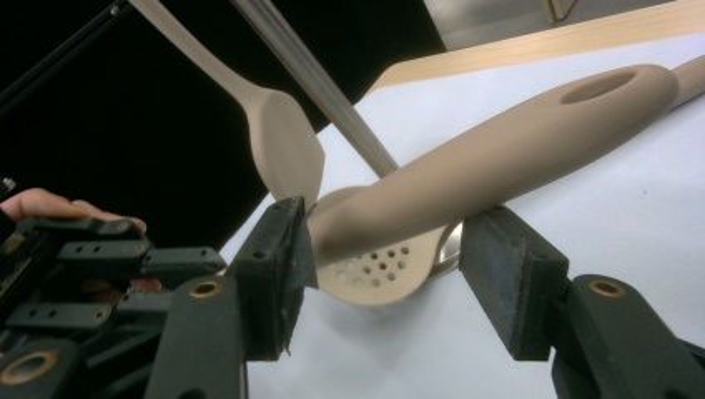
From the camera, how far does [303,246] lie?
0.338 feet

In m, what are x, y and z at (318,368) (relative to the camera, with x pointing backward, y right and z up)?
(-0.280, -0.026, -0.131)

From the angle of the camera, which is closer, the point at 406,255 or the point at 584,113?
the point at 584,113

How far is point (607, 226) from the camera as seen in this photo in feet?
0.740

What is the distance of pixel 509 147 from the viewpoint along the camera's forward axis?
85 mm

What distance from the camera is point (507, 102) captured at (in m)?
0.359

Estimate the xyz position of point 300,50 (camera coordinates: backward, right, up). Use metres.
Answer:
(-0.233, -0.033, 0.096)

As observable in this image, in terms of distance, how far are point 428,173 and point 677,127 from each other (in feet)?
0.826

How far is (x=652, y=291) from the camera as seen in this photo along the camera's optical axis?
19.0cm

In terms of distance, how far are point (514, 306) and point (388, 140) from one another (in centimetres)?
37.4

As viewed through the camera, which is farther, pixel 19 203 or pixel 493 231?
pixel 19 203

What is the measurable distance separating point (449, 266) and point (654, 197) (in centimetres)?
13.4

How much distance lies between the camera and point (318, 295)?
13.09 inches

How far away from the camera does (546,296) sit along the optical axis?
73 millimetres

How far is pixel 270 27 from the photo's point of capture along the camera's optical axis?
0.721 feet

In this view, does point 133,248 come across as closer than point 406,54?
Yes

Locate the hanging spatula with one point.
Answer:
[278,138]

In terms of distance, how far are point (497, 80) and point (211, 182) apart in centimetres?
90.4
